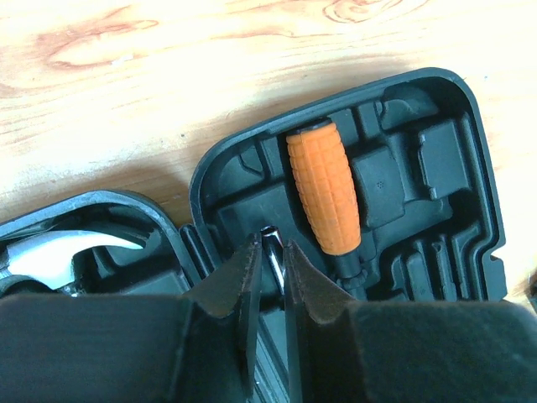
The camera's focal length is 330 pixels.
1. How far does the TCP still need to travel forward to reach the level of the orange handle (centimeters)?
2.5
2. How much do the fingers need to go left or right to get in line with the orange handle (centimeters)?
right by 2.1
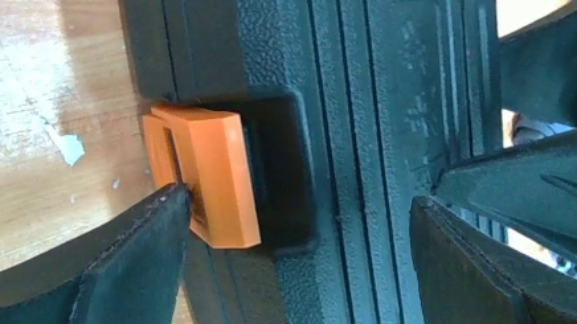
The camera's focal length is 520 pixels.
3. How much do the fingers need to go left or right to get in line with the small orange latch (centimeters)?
left by 2.7
